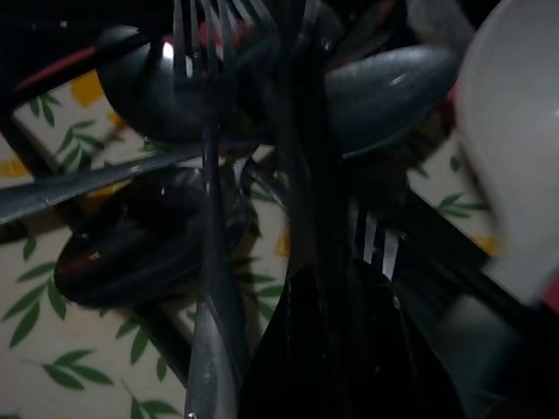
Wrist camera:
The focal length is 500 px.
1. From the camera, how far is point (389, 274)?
Roughly 13.3 cm.
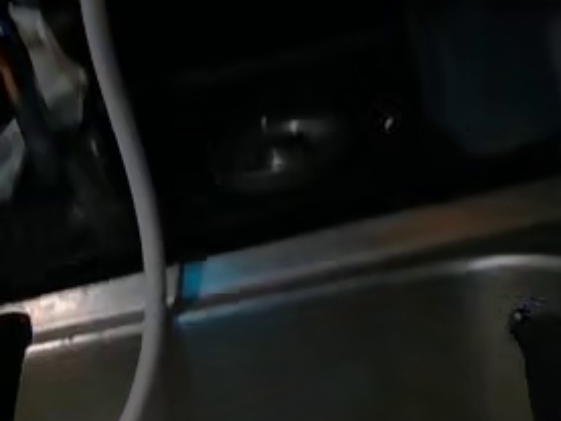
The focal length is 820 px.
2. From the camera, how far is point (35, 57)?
Roughly 37.8 cm.
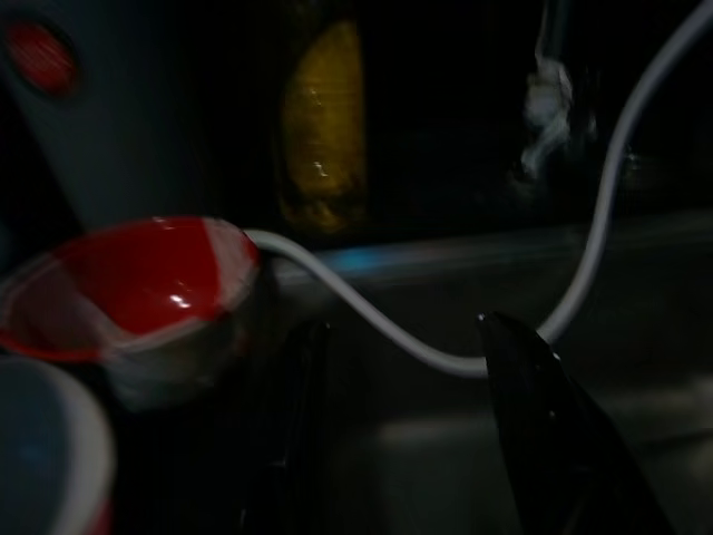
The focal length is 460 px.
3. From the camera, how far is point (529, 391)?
Roughly 8.0 cm.
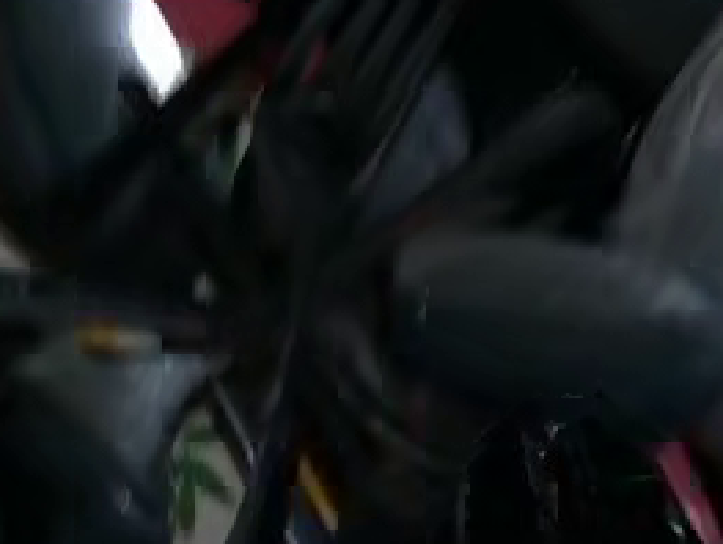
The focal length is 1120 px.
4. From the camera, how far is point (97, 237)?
Roughly 14.6 cm.
